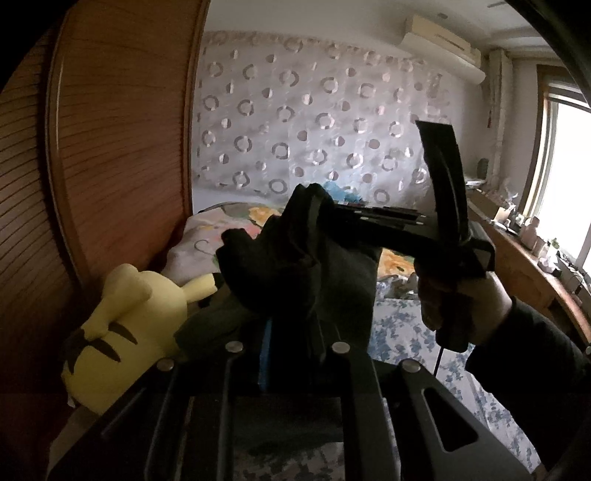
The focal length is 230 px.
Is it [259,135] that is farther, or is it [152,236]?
[259,135]

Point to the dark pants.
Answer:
(296, 274)

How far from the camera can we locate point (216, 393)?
0.053 metres

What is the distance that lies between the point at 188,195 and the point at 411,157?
67.18 inches

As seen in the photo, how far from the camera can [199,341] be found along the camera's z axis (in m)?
0.139

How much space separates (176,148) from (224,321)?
2.942 ft

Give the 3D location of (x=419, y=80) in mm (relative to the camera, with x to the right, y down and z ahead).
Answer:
(1064, -1388, 1251)

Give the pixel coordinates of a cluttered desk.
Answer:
(525, 259)

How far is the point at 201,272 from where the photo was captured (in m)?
0.650

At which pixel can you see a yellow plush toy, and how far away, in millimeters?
(126,333), 305 millimeters

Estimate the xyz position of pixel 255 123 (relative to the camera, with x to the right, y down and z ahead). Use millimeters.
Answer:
(-262, -980, 1562)

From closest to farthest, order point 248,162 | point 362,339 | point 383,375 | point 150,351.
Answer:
point 383,375 → point 362,339 → point 150,351 → point 248,162

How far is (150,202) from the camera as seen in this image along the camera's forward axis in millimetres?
691

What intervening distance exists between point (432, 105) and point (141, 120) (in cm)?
202.4

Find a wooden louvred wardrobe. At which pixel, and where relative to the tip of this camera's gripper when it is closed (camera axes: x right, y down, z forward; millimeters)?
(111,148), offset (-474, -307, 296)

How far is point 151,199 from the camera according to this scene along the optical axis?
69.8 cm

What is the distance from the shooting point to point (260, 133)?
1606mm

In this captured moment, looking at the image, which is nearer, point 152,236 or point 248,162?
point 152,236

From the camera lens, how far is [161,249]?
81.4 centimetres

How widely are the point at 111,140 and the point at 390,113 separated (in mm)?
1825

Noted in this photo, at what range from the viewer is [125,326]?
0.315m
